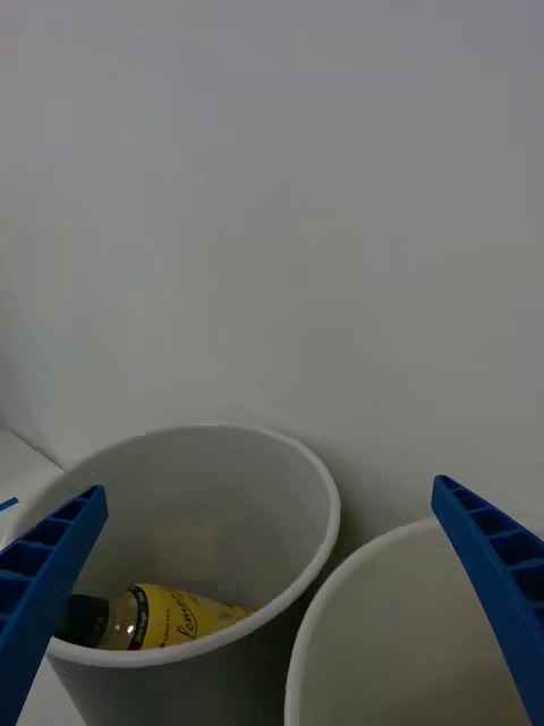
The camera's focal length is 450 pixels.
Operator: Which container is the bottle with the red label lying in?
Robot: The left one, but its label is yellow.
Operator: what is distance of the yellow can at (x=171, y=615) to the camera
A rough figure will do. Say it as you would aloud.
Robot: thirty-one centimetres
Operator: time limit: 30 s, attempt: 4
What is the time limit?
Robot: 30 s
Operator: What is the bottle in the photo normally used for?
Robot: It is normally used for holding a liquid.
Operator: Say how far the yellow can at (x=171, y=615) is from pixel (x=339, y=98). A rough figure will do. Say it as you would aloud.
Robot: thirty-five centimetres
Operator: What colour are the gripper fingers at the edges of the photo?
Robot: The gripper fingers are blue.
